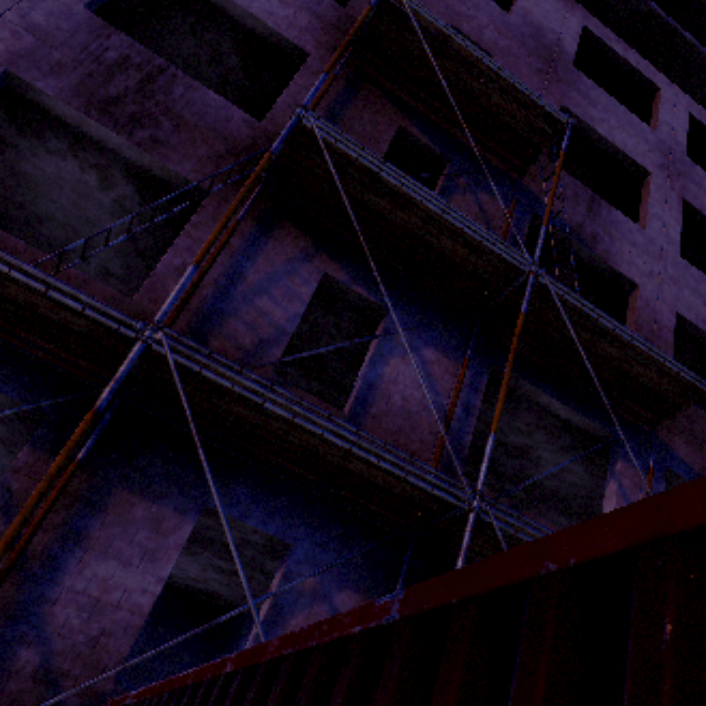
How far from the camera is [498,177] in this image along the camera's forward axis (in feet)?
44.5

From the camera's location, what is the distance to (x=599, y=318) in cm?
1027

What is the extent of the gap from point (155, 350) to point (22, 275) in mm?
1364

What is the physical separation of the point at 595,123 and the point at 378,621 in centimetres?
1684

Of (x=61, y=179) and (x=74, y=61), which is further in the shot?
(x=61, y=179)

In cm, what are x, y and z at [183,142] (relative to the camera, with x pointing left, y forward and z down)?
(240, 1070, -309)

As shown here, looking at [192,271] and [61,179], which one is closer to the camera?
[192,271]

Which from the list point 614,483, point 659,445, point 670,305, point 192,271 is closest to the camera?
point 192,271

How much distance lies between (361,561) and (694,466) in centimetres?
725

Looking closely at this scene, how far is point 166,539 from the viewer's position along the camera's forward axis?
8.14 meters

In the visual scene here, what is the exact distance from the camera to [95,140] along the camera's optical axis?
11230mm

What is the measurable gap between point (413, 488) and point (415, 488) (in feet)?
0.08

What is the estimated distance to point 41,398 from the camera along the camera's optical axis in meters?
8.32

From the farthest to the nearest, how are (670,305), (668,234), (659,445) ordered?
1. (668,234)
2. (670,305)
3. (659,445)

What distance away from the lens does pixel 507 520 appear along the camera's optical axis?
7.96 meters

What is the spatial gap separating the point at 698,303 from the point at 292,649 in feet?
49.6

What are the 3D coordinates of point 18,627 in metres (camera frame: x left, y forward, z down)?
(3.18, 7.27, 2.68)

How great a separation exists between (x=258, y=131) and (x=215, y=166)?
3.71 ft

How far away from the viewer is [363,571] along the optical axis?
8.84 meters

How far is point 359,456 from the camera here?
8019mm

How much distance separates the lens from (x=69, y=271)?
9112 millimetres

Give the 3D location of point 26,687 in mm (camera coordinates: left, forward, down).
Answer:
(3027, 7074, 3192)
